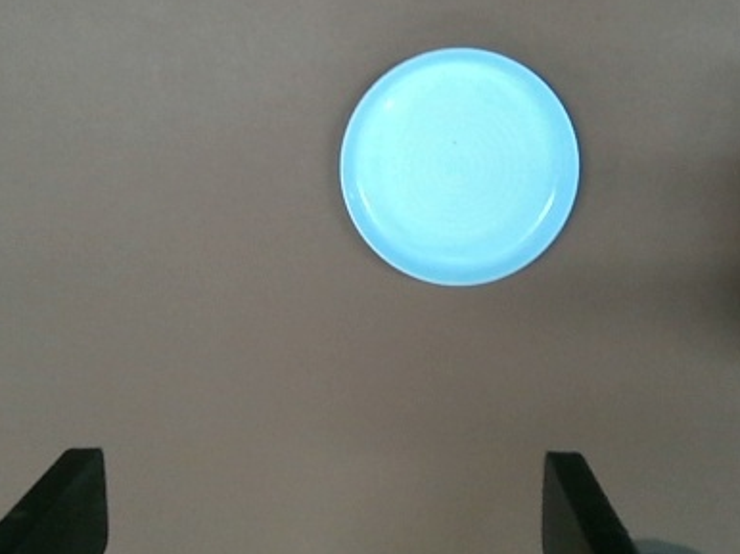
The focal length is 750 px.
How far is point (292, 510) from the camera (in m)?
0.655
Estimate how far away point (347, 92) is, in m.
0.597
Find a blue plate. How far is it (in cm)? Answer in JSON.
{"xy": [461, 165], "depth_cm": 59.5}
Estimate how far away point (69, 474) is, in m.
0.139
